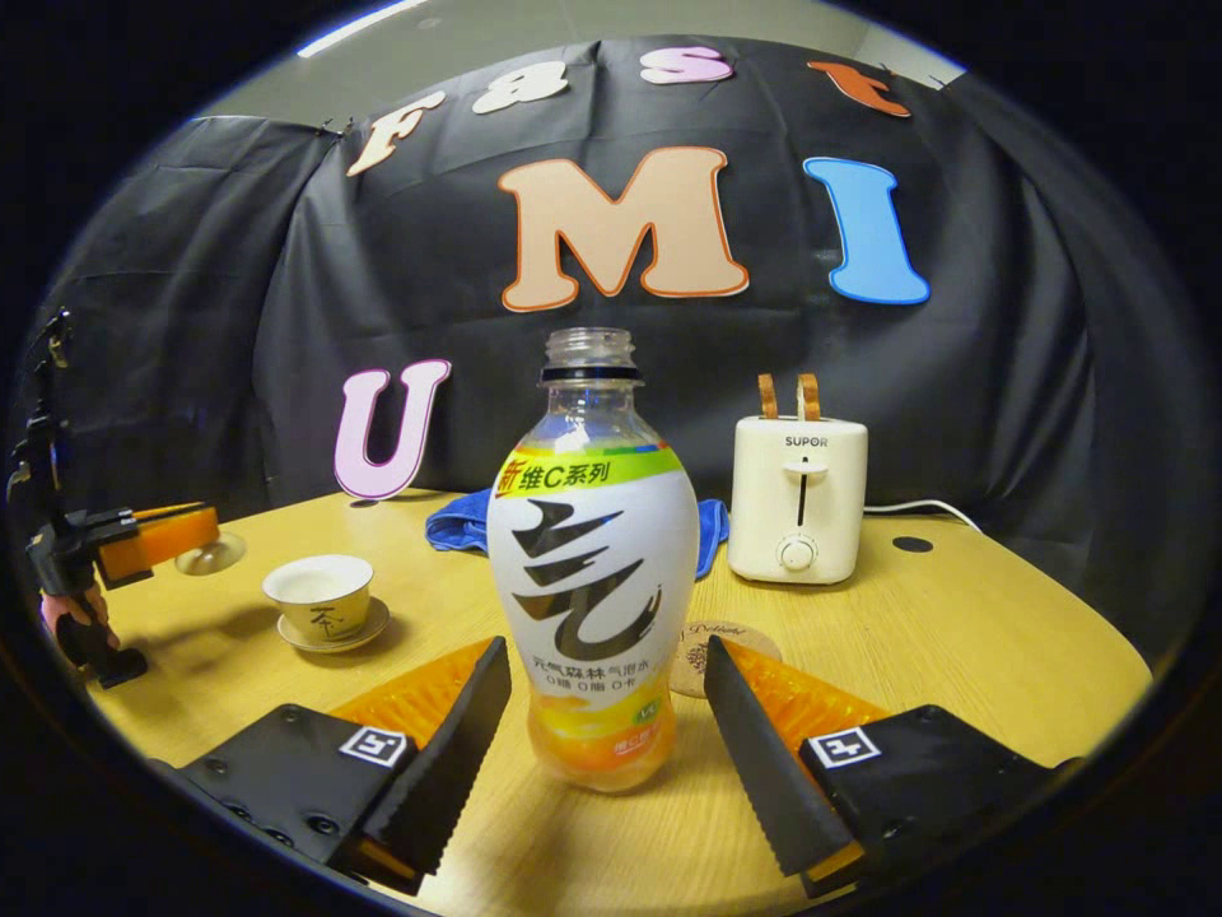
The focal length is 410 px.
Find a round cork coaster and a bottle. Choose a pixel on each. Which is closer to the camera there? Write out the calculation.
Round cork coaster: at (686, 679), depth ≈ 23.7 cm
Bottle: at (591, 511), depth ≈ 10.2 cm
Compare the depths: 10.2 < 23.7
Closer: bottle
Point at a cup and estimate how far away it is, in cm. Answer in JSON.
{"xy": [313, 587], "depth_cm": 26.0}
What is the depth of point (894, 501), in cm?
59.6
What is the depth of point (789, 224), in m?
0.561
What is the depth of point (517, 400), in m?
0.711
